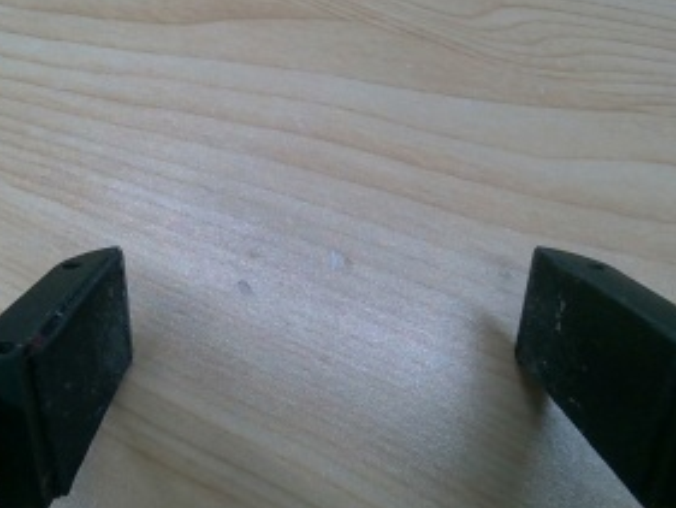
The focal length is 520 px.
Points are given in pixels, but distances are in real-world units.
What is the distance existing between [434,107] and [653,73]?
2.39 inches

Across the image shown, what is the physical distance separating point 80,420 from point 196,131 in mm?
78

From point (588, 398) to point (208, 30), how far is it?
127 mm

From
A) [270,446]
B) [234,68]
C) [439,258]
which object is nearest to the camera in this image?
[270,446]

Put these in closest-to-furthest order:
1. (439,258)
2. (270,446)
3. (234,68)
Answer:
(270,446), (439,258), (234,68)

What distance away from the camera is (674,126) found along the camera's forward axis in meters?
0.14

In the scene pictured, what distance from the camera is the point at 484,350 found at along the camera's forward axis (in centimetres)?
10.6

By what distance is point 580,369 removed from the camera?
0.08 meters

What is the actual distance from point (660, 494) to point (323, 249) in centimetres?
6.9

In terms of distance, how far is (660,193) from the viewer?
5.05 inches

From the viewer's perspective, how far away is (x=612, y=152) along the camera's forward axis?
133mm

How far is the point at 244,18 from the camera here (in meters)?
0.15

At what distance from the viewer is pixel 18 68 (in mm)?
131

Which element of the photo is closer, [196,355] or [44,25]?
[196,355]

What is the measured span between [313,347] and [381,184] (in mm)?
43

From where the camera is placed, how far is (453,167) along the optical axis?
127mm

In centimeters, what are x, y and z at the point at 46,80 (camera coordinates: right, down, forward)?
(-7.6, -4.6, 13.0)

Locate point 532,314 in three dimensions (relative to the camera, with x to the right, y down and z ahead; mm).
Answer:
(32, 10, 90)

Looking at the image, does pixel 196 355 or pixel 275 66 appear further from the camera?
pixel 275 66

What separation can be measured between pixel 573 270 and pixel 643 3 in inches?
4.74

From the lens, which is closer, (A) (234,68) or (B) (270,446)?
(B) (270,446)

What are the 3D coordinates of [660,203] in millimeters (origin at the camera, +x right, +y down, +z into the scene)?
(73, -11, 127)

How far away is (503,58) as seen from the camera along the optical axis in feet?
0.48
